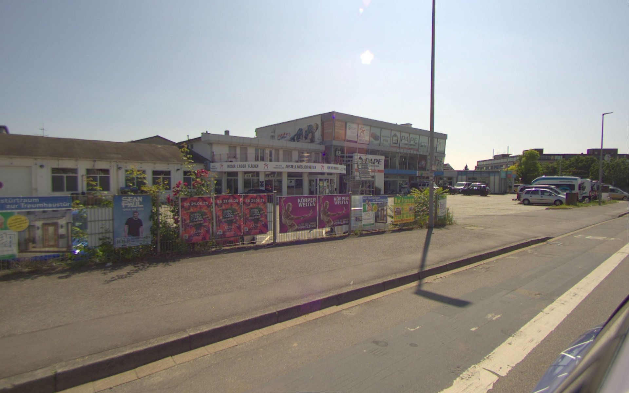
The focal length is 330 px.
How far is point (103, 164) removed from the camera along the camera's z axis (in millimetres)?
27935

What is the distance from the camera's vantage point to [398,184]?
55.6 metres

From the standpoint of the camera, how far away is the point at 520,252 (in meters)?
8.33

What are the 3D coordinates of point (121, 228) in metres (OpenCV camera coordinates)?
(-3.18, 0.58, 5.48)

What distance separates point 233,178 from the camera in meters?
32.6

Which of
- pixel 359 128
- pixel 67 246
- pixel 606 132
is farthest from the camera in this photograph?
pixel 359 128

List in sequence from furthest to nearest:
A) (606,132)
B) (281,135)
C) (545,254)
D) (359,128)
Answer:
1. (281,135)
2. (359,128)
3. (606,132)
4. (545,254)

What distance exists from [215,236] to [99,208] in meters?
2.04

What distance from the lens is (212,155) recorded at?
3434 cm

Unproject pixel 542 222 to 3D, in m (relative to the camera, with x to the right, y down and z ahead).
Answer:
(10.63, 1.32, 14.87)

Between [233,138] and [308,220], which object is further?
[233,138]

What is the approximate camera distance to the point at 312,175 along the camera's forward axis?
105 ft

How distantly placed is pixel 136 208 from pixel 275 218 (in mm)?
2886

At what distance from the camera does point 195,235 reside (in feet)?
20.4

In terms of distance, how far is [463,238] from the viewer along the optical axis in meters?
9.25

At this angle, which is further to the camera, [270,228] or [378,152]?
[378,152]

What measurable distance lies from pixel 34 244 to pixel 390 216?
340 inches

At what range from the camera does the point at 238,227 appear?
683cm

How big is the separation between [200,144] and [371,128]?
2410cm

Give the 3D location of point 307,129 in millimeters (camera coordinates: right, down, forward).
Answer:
(-337, -8659, 46094)

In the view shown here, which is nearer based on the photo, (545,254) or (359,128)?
(545,254)

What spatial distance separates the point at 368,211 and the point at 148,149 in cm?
3234

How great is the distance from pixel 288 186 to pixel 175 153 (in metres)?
13.5
